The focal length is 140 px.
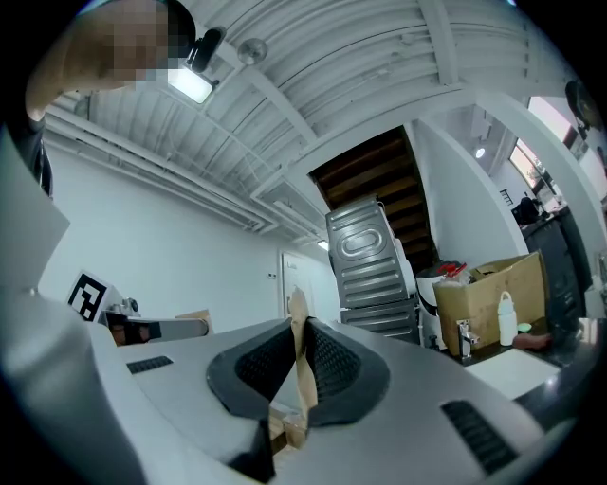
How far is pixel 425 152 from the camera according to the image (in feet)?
3.912

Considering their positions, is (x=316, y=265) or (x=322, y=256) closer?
(x=316, y=265)

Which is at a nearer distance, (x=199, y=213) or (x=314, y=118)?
(x=314, y=118)

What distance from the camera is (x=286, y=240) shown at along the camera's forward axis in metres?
3.046

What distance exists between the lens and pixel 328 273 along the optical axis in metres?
4.036

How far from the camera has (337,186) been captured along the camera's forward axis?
1.825 metres

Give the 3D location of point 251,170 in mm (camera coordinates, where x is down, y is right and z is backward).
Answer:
(-970, -683, -1691)

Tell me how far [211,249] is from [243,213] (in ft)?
2.205

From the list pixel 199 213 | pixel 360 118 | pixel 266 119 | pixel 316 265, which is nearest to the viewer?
pixel 360 118

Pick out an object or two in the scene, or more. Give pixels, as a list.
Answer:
- tan strip (298,365)

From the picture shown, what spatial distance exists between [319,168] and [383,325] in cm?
184.7

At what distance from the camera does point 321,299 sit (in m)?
3.367

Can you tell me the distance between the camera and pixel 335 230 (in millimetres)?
1172

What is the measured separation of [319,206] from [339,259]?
4.299ft

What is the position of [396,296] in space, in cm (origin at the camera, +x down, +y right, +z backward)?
(32.7, 58.2, -78.0)

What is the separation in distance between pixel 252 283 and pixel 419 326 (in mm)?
2074

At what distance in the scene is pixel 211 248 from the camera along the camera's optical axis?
69.29 inches

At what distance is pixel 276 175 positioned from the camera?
149.9 centimetres
